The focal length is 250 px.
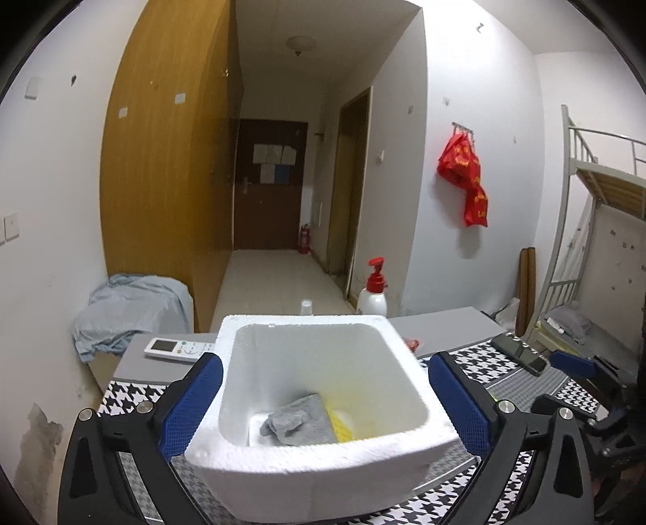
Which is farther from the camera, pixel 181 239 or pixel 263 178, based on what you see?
pixel 263 178

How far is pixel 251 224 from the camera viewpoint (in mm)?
3634

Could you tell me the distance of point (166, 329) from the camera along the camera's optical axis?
0.949 metres

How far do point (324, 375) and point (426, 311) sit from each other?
5.077 feet

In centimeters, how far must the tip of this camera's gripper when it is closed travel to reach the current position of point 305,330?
12.6

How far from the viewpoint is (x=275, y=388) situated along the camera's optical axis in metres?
0.276

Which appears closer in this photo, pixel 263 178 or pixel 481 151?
pixel 481 151

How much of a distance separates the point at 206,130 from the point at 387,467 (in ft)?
5.757

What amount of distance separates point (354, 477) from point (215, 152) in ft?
6.941

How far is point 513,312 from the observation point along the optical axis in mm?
1763

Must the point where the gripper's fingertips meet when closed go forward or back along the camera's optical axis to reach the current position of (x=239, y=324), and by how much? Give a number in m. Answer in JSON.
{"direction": "forward", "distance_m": 0.106}

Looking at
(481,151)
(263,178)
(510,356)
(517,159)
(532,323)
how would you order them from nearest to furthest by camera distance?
(510,356) < (532,323) < (481,151) < (517,159) < (263,178)

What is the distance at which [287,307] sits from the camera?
220.8 centimetres

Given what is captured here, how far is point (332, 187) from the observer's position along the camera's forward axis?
274.3cm

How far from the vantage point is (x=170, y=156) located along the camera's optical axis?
96.5 cm

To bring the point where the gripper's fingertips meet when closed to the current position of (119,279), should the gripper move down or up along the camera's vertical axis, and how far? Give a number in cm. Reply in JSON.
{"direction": "up", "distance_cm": 4.3}

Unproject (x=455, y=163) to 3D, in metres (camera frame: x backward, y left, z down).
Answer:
(-1.154, -0.736, -0.663)

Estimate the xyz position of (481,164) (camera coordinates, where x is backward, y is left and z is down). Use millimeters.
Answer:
(-1329, -1079, -801)

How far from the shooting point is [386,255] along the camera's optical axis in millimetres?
1715

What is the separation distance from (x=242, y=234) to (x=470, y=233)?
3.157 metres

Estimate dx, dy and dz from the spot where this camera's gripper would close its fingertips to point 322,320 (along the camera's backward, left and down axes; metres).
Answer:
(-0.130, 0.002, 0.007)

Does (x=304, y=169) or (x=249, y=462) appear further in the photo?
(x=304, y=169)

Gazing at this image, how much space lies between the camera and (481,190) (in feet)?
4.292

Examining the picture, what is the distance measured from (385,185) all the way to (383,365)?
1.678 meters

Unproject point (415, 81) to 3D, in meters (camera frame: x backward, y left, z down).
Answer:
(-1.137, -0.581, -1.287)

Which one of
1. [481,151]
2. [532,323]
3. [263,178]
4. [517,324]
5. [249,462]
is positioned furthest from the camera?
[263,178]

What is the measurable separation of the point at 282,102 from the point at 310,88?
481mm
